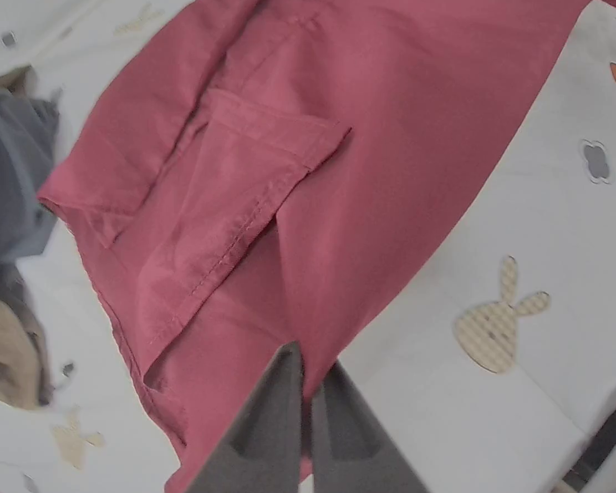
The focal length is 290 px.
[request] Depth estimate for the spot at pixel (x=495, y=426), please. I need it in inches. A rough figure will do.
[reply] 7in
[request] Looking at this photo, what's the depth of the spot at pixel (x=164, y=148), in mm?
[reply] 209mm
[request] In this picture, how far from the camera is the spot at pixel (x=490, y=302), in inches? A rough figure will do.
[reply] 8in
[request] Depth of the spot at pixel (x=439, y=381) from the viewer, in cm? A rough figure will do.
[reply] 19cm
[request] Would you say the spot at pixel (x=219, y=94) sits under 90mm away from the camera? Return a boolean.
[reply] false
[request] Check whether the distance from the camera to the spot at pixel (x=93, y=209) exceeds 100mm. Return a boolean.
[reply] true
